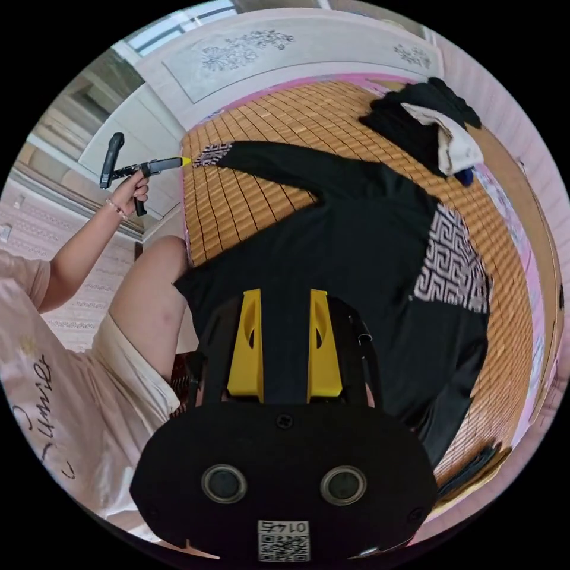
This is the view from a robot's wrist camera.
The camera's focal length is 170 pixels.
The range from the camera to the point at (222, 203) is 33.0 cm.
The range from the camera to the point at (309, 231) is 27.2 cm.
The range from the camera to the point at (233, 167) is 34.4 cm.
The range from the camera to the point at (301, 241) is 27.2 cm.
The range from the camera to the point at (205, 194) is 35.0 cm.
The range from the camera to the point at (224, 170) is 35.3 cm.
